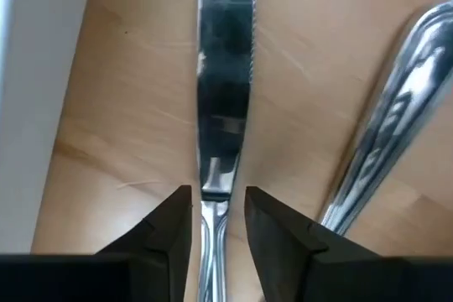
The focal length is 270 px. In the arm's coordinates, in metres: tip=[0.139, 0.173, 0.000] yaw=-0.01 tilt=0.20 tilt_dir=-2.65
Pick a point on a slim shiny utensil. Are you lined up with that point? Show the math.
Slim shiny utensil: pixel (423, 68)
Going straight down, the gripper lands at: (220, 193)
Gap right in the image ≈ 0.063 m
Gap up in the image ≈ 0.050 m
Image right, in the arm's axes = (cos(yaw), sin(yaw)) = (cos(-0.01), sin(-0.01)) = (1.000, -0.010)
Image up, in the arm's axes = (-sin(yaw), cos(yaw)) = (0.010, 1.000)
Move = gap right · image right + gap up · image up = 0.063 · (1.000, -0.010) + 0.050 · (0.010, 1.000) = (0.064, 0.049) m
Goal = tip + move = (0.139, 0.173) + (0.064, 0.049) = (0.203, 0.222) m
Distance to move = √(0.064² + 0.049²) = 0.081 m
Lined up (within 0.02 m)? 0.081 ≥ 0.02, so no
